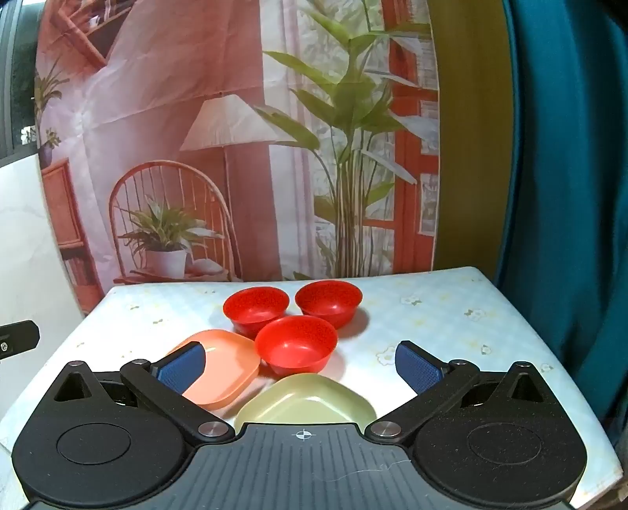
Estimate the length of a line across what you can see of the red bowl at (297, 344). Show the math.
Actual size: about 12.0 cm
Endpoints: (256, 349), (337, 341)
Size in the image = sqrt((337 - 256)^2 + (349 - 341)^2) = 81 px
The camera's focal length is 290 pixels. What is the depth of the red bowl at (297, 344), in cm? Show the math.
Depth = focal length * actual size / size in the image = 290 * 12.0 / 81 = 43.0 cm
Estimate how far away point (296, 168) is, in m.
0.652
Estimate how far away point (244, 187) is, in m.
0.685
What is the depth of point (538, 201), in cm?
42.9
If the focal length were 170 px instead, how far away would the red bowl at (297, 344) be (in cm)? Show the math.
Depth = focal length * actual size / size in the image = 170 * 12.0 / 81 = 25.2 cm
